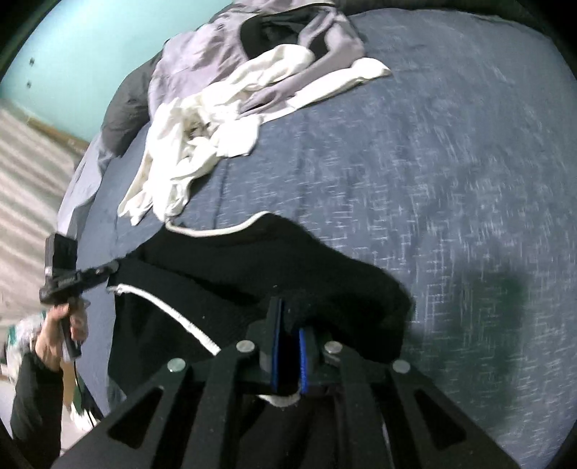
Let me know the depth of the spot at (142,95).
52.7 centimetres
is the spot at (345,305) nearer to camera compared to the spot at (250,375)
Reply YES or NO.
NO
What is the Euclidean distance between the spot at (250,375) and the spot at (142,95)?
90.5 centimetres
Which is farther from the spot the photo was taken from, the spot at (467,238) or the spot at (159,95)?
The spot at (159,95)
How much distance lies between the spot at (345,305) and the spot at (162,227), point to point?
27.0 centimetres
